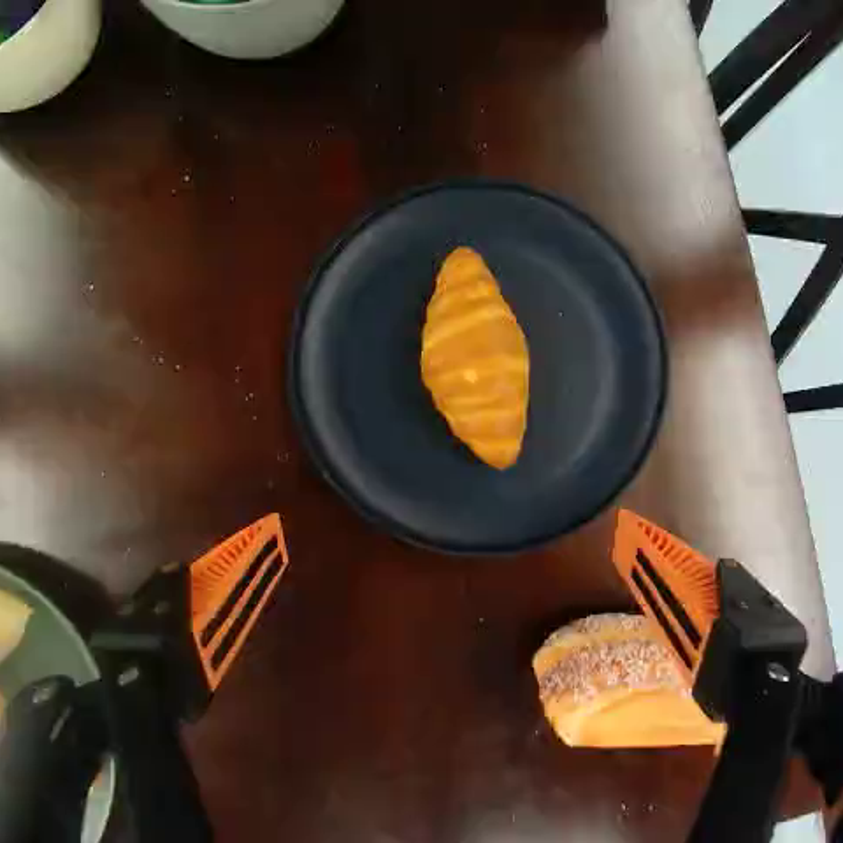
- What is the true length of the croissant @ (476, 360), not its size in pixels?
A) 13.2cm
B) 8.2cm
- A
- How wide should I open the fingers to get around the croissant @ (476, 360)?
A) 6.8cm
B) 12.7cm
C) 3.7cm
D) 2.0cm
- A
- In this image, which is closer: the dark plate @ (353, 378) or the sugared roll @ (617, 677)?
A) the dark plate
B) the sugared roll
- B
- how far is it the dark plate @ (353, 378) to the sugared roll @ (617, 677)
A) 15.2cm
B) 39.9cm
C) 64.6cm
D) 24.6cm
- D
